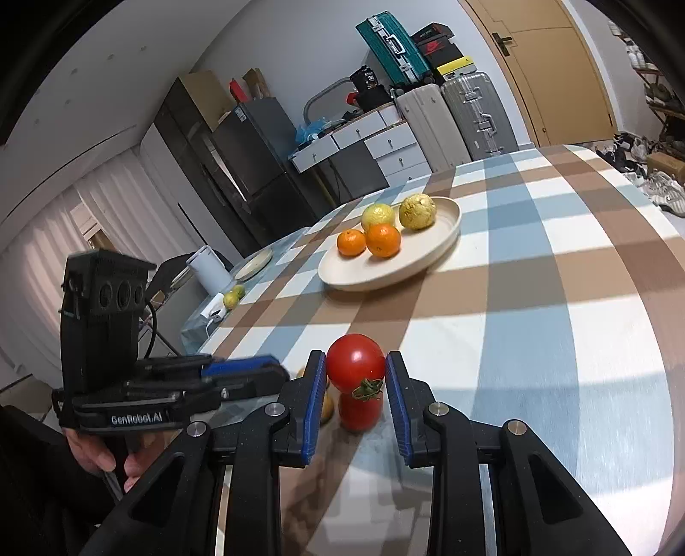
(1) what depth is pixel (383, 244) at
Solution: Close to 0.30 meters.
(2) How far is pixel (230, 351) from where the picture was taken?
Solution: Estimated at 0.36 meters.
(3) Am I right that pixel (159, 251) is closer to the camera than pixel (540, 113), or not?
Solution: no
